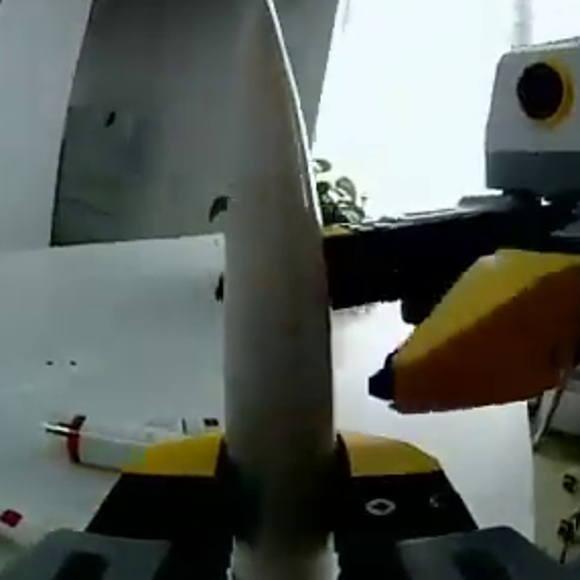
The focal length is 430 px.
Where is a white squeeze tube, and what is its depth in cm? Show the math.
Location: (278, 420)
Edge pixels: (225, 318), (328, 316)
Apparent size = sqrt((328 - 225)^2 + (318 - 316)^2) = 103 px
Physical size: about 2.3 cm
Distance from the camera = focal length * physical size / apparent size = 430 * 2.3 / 103 = 9.6 cm
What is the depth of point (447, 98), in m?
2.23
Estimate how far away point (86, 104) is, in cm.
342.7
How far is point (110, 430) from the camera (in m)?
0.35
